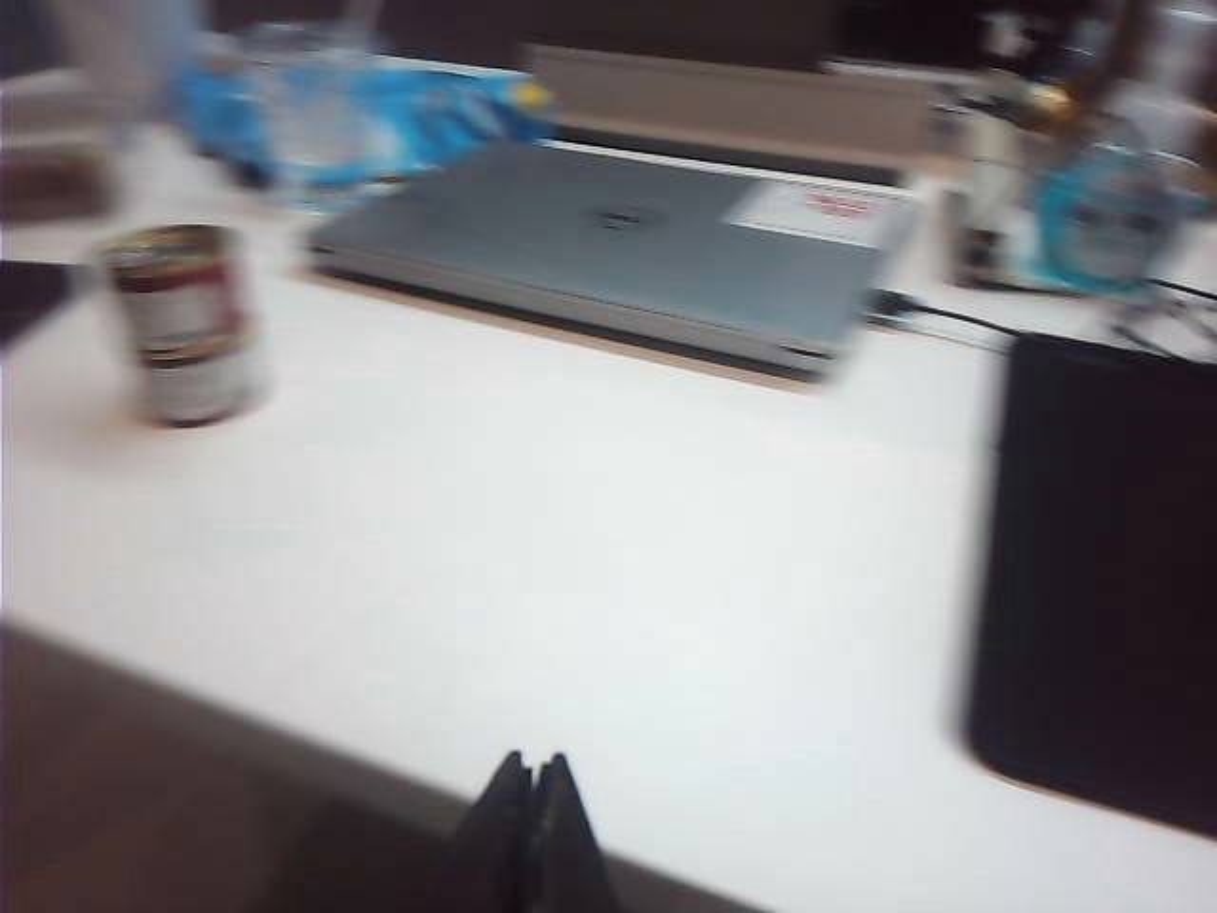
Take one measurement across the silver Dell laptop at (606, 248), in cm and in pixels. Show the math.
Actual size ≈ 31.7 cm
Edge pixels: (344, 216), (872, 282)
Apparent size = √((872 - 344)² + (282 - 216)²) = 532 px
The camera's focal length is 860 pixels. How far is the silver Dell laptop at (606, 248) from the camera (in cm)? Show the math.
Depth = focal length · actual size / apparent size = 860 · 31.7 / 532 = 51.2 cm
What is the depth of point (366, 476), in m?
0.356
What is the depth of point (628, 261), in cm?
48.6
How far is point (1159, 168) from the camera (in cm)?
47.1
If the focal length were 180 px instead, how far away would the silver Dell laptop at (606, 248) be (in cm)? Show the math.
Depth = focal length · actual size / apparent size = 180 · 31.7 / 532 = 10.7 cm
